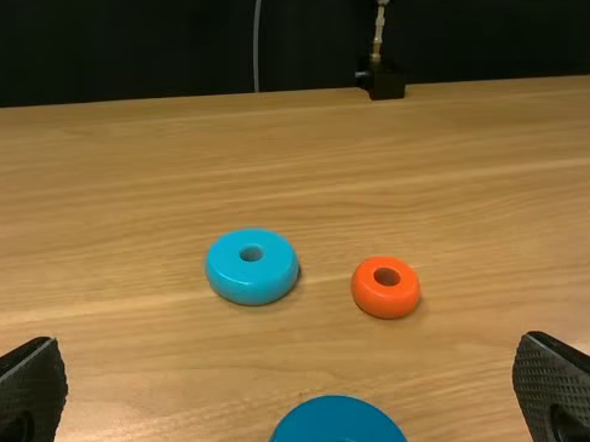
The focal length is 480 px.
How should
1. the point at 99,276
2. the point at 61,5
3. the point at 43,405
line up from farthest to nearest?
1. the point at 61,5
2. the point at 99,276
3. the point at 43,405

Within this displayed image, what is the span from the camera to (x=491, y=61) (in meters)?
0.771

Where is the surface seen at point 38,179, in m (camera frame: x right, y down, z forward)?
(-0.231, -0.037, 0.417)

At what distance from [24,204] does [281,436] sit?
11.69 inches

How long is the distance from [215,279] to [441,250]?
0.556 feet

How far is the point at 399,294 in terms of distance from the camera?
0.956ft

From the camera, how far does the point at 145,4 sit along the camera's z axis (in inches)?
23.48

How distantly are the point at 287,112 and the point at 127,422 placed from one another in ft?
1.299

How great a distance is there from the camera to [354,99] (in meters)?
0.591

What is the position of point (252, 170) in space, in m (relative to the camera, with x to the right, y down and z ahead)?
(-0.040, -0.048, 0.442)

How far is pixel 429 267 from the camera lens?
341 mm

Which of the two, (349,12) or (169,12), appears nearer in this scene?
(169,12)

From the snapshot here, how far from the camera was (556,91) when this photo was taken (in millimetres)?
644

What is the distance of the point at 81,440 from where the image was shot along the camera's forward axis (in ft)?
0.750

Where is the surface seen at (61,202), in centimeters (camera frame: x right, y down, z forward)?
(-19.5, -1.5, 38.8)

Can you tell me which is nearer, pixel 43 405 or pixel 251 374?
pixel 43 405

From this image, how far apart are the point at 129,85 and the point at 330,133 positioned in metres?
0.319

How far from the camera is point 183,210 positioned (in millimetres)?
387

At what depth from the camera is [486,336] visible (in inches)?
11.47

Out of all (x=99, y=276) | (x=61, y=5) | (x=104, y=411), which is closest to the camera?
(x=104, y=411)

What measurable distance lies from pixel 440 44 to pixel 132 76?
1.552 feet
